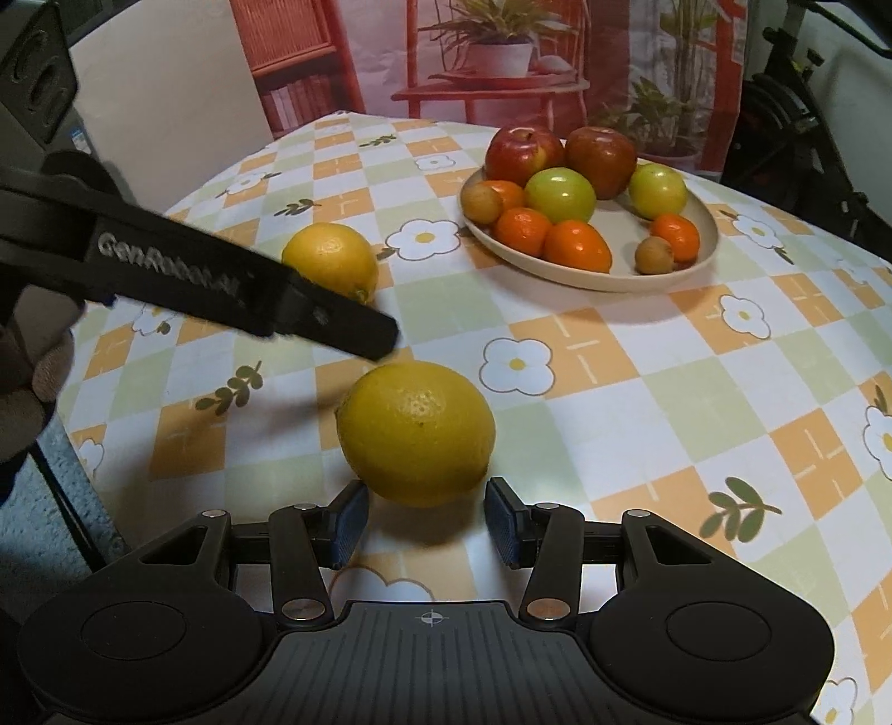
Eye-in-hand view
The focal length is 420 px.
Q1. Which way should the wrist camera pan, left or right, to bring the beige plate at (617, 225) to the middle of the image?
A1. right

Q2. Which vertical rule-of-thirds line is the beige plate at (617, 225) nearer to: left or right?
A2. right

